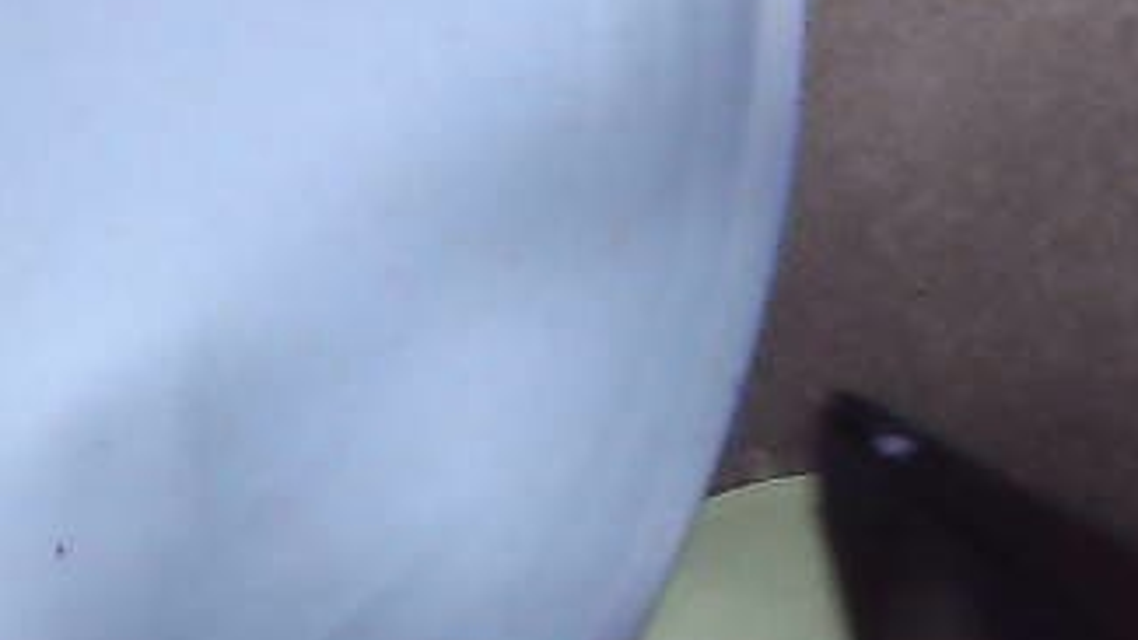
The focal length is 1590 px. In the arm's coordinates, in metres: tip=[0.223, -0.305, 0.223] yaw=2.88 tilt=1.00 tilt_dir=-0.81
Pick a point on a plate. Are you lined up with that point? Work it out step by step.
Plate: pixel (169, 36)
Going straight down, the gripper lands at: (560, 495)
Error right in the image ≈ -0.057 m
Error up in the image ≈ 0.046 m
Image right, in the arm's axes = (cos(yaw), sin(yaw)) = (cos(2.88), sin(2.88)) = (-0.966, 0.259)
Image up, in the arm's axes = (-sin(yaw), cos(yaw)) = (-0.259, -0.966)
Move = error right × image right + error up × image up = -0.057 × (-0.966, 0.259) + 0.046 × (-0.259, -0.966) = (0.043, -0.059) m
New position = tip + move = (0.223, -0.305) + (0.043, -0.059) = (0.266, -0.364) m
Length of the move = √(0.043² + (-0.059)²) = 0.073 m
Lined up (within 0.02 m)? 0.073 ≥ 0.02, so no
